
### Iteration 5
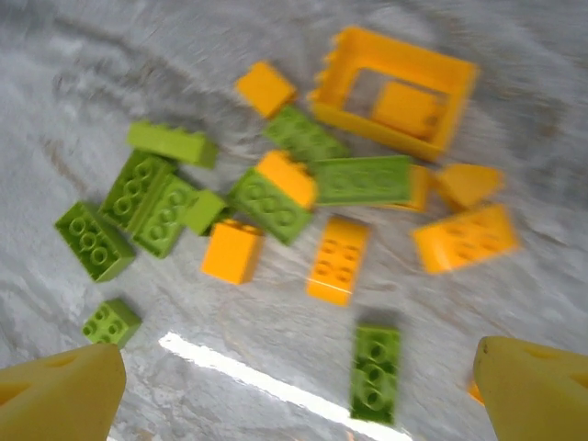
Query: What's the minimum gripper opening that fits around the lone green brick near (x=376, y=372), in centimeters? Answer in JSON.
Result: {"answer_cm": 3.2}

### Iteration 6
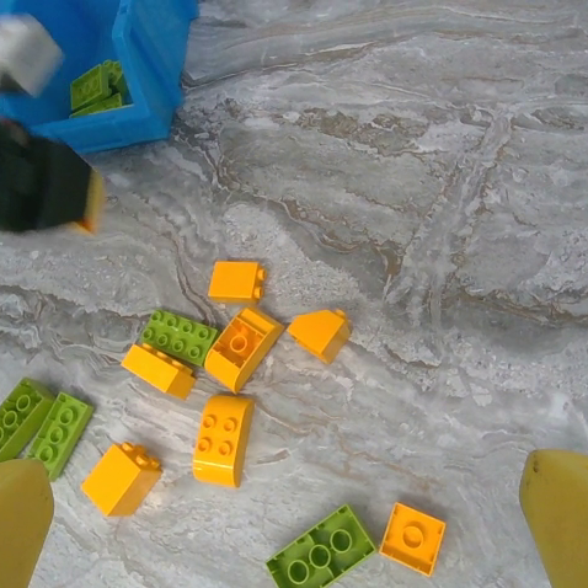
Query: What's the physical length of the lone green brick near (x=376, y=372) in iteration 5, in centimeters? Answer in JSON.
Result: {"answer_cm": 6.5}
